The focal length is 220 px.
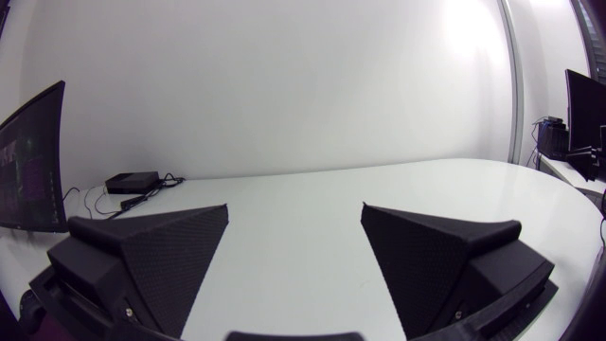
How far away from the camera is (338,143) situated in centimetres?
79.5

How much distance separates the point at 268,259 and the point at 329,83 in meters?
0.608

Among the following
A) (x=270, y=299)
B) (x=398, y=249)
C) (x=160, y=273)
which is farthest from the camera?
(x=270, y=299)

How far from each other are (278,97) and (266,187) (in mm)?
313

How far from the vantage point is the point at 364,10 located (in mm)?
664

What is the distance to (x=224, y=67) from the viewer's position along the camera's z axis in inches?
27.43

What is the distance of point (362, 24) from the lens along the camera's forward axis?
2.228ft

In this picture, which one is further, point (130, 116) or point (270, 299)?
point (130, 116)

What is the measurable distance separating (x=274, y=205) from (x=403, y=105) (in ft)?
2.073

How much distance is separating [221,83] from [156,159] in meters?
0.416

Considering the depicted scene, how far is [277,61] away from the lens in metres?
0.704

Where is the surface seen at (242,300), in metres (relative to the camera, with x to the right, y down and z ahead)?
(-0.073, 0.213, 0.254)

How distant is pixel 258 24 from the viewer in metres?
0.662

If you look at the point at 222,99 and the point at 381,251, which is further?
the point at 222,99

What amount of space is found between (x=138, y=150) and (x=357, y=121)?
90.7 centimetres

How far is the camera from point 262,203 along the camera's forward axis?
58.1 cm

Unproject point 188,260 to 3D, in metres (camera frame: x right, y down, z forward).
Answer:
(-0.038, 0.039, 0.064)

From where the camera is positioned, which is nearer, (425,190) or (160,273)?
(160,273)

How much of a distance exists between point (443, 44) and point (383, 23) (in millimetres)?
333

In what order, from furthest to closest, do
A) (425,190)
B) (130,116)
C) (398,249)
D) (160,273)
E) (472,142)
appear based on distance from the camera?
(472,142) → (130,116) → (425,190) → (398,249) → (160,273)

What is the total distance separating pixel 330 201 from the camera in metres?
0.563

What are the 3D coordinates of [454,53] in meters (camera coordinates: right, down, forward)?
(0.766, -0.474, 0.717)

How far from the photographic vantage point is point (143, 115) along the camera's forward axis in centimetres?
71.4
